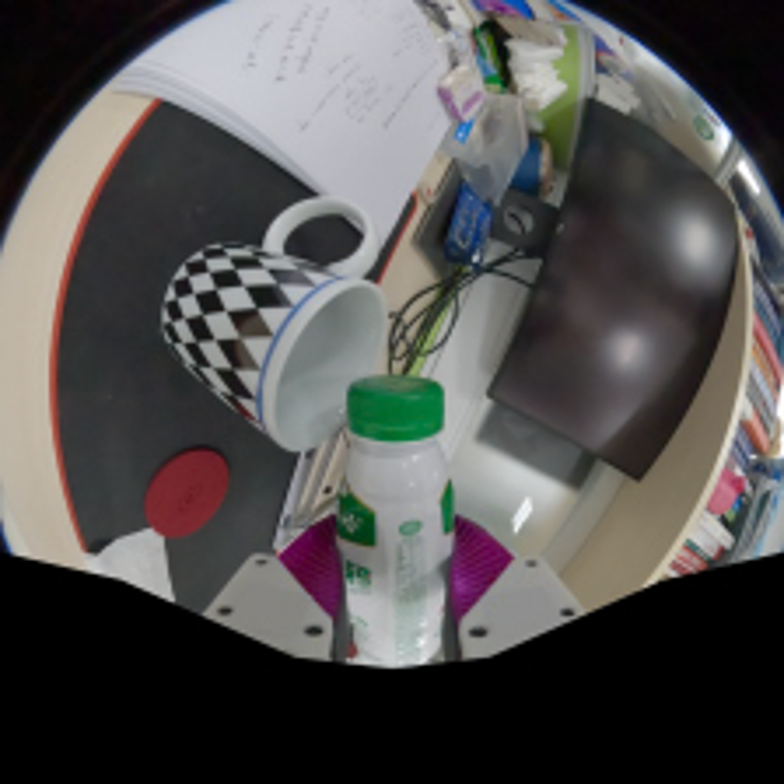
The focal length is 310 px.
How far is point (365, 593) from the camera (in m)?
0.106
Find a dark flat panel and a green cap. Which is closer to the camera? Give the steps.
Dark flat panel: at (614, 299), depth: about 32.7 cm
Green cap: at (397, 407), depth: about 9.5 cm
Depths: 9.5 < 32.7
Closer: green cap
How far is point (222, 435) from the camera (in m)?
0.202
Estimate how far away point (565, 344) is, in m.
0.381
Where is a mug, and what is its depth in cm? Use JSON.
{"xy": [288, 323], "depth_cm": 8.7}
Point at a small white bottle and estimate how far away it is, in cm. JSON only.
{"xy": [393, 526], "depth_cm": 9.8}
